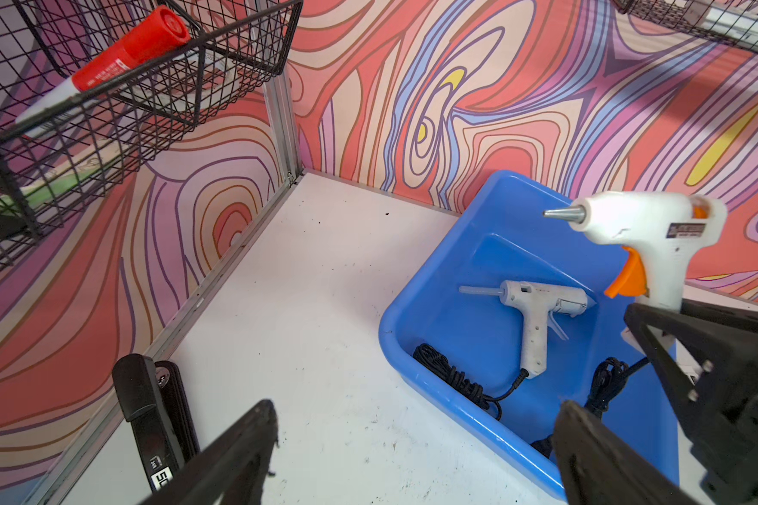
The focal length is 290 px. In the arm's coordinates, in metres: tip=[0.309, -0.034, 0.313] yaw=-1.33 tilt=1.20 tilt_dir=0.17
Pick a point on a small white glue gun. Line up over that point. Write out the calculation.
Small white glue gun: at (540, 299)
Spot straight below the gripper: (365, 492)
Error right in the image ≈ 0.256 m
Error up in the image ≈ 0.233 m
Image right, in the arm's axes = (cos(yaw), sin(yaw)) = (cos(-1.33), sin(-1.33)) = (0.238, -0.971)
Image up, in the arm's axes = (-sin(yaw), cos(yaw)) = (0.971, 0.238)
Move = error right × image right + error up × image up = 0.256 × (0.238, -0.971) + 0.233 × (0.971, 0.238) = (0.287, -0.193) m
Goal = tip + move = (0.309, -0.034) + (0.287, -0.193) = (0.596, -0.227) m
Length of the move = √(0.287² + (-0.193)²) = 0.346 m
Lined up to begin with (within 0.02 m)? 0.346 ≥ 0.02, so no
